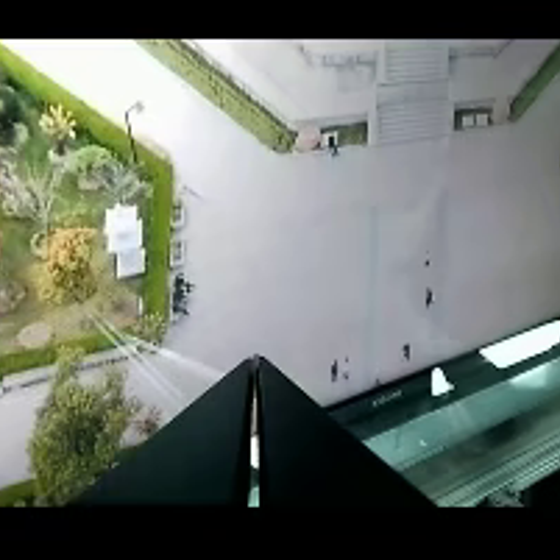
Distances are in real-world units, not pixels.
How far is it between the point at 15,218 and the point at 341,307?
22.0 centimetres

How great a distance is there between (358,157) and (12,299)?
0.717ft

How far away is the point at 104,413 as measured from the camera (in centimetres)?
36.7

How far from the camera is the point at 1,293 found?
313 mm

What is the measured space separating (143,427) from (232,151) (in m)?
0.166

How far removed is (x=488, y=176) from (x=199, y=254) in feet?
0.760

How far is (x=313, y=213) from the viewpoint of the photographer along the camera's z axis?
0.409 m

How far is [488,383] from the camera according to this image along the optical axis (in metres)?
0.553

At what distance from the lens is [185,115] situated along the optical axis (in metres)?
0.343

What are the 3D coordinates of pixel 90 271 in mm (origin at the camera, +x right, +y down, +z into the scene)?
(-96, -4, 336)

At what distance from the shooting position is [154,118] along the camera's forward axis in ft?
1.091

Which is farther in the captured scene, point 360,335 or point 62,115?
point 360,335

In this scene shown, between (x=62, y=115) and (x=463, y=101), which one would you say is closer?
(x=62, y=115)

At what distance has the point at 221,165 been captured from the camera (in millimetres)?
363

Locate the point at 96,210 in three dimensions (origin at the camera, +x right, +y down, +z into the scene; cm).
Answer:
(-9.1, -3.5, 32.8)

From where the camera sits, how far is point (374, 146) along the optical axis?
419 mm

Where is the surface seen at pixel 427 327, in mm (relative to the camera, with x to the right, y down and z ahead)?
(109, 35, 499)

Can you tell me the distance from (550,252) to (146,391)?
0.351 meters

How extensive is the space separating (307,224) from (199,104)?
103 mm

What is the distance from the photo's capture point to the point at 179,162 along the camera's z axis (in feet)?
1.140
